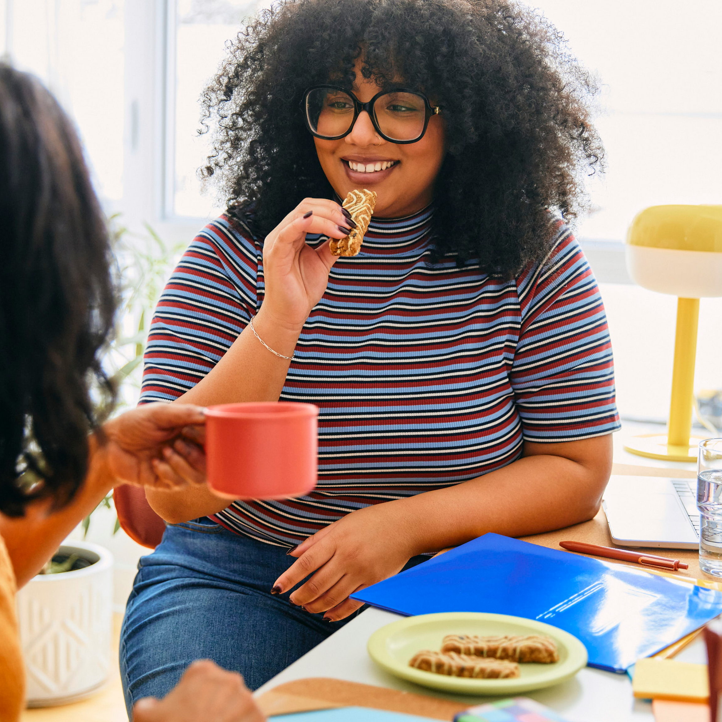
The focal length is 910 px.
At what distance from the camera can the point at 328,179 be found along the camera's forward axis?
1.59m

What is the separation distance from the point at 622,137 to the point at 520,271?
3.92 feet

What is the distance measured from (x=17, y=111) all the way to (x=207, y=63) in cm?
230

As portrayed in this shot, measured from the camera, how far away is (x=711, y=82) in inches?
94.2

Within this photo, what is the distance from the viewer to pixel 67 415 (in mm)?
765

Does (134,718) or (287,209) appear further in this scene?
(287,209)

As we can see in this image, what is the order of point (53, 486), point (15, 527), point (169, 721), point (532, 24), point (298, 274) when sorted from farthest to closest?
1. point (532, 24)
2. point (298, 274)
3. point (15, 527)
4. point (53, 486)
5. point (169, 721)

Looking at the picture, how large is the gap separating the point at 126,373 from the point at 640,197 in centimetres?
147

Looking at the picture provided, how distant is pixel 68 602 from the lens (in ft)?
7.88

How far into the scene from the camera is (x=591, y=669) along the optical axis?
83 centimetres

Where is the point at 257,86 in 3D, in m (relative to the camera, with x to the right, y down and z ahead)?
(-0.19, -0.49, 1.64)

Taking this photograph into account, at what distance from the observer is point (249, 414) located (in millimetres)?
770

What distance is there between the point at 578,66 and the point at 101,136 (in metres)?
1.78

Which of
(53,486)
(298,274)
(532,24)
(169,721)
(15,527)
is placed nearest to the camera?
(169,721)

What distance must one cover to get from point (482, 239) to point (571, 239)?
6.3 inches

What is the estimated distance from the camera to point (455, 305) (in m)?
1.47

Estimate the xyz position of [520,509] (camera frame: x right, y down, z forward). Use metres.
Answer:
(0.23, 0.21, 1.30)

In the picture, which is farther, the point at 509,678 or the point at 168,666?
the point at 168,666

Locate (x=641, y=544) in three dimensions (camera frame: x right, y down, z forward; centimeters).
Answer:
(37, 24, 121)

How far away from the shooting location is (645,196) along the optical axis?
2.48 metres

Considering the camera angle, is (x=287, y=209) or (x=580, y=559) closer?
(x=580, y=559)

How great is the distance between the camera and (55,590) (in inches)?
93.8

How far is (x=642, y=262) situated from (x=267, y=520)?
967 millimetres
